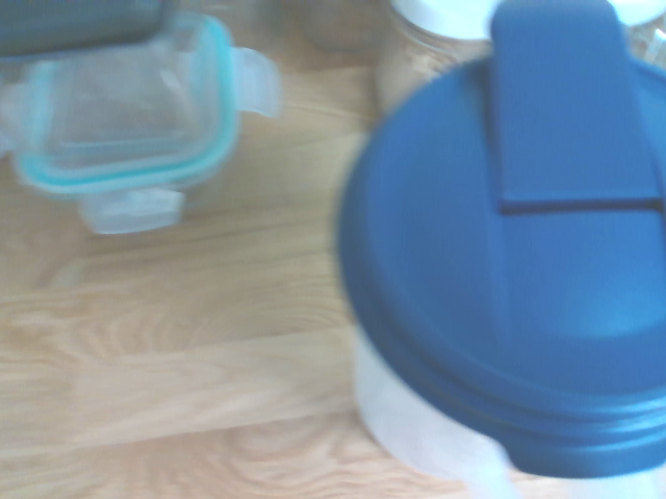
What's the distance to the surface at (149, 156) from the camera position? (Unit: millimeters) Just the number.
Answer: 354
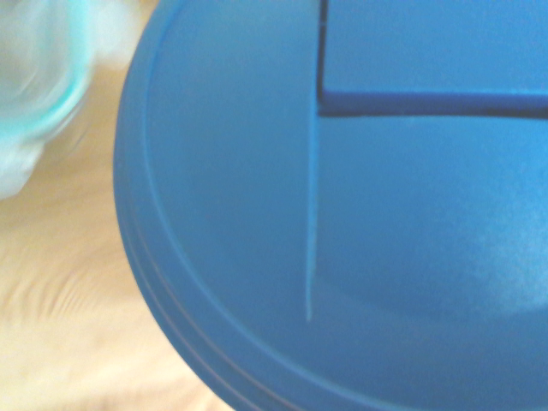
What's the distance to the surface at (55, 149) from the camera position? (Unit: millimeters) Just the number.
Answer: 348
